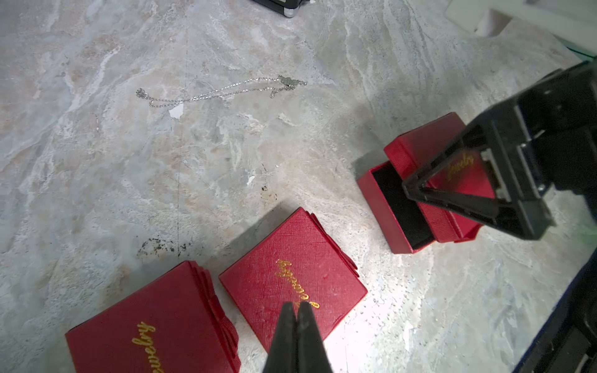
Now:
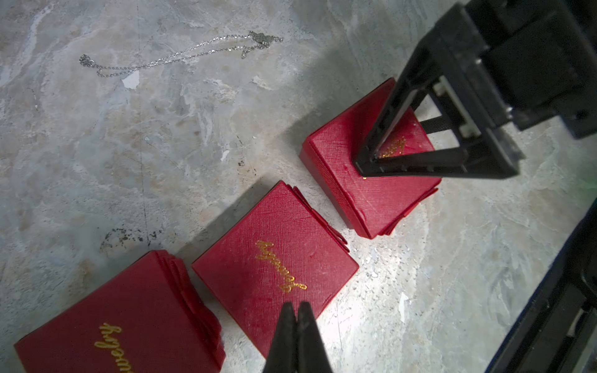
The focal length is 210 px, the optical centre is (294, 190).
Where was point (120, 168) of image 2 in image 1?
[160, 186]
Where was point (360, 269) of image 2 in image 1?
[368, 294]
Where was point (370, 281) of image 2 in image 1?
[377, 307]
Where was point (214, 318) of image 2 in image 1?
[233, 327]
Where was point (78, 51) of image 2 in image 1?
[136, 85]
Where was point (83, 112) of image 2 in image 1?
[134, 136]
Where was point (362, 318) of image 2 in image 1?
[368, 343]
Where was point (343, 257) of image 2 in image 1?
[353, 281]
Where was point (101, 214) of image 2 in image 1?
[141, 224]
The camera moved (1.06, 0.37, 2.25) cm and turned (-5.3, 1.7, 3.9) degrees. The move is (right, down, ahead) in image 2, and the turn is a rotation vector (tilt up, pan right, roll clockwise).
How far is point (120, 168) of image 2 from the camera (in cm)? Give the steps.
Same point in image 1: (160, 186)
Lens distortion: small
Corrected for the turn = (160, 186) rotated by (5.3, -1.7, -3.9) degrees = (150, 176)
Disparity in x = 150 - 120 = 30 px
Pixels from centre = 150 - 294 = -144 px
Depth = (focal length * move right - pixels from centre * move ahead) / disparity = (210 * 1.06 - (-144) * 2.25) / 30 = (222.6 - (-324)) / 30 = 546.6 / 30 = 18.2 cm
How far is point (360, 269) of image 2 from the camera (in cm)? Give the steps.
Same point in image 1: (368, 294)
Lens distortion: small
Corrected for the turn = (368, 294) rotated by (5.3, -1.7, -3.9) degrees = (364, 265)
Disparity in x = 364 - 360 = 4 px, too small to triangulate
Depth: about 18.7 cm
